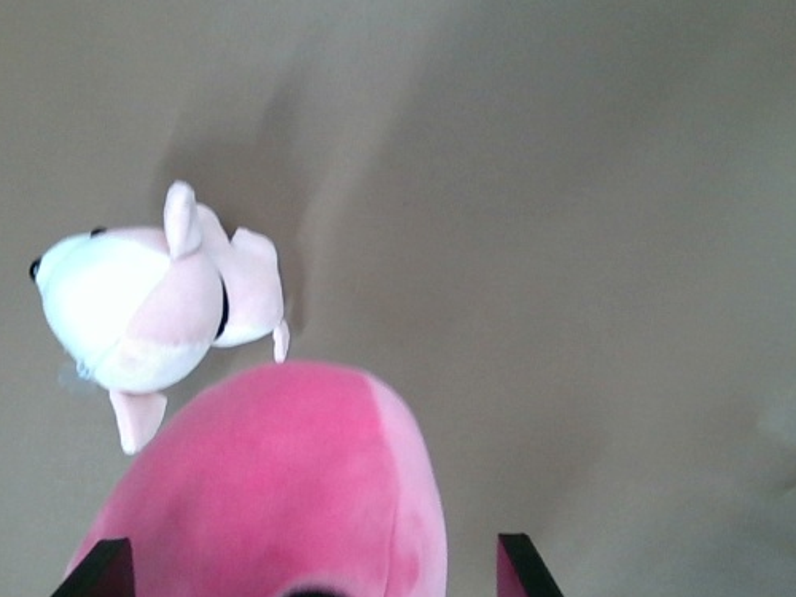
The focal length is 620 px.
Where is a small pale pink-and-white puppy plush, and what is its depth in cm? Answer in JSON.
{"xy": [137, 301], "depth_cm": 35.1}
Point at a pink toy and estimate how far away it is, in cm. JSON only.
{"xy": [279, 516], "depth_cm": 18.7}
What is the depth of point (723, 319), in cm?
54.0
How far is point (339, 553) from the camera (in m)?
0.179
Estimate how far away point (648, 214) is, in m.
0.510
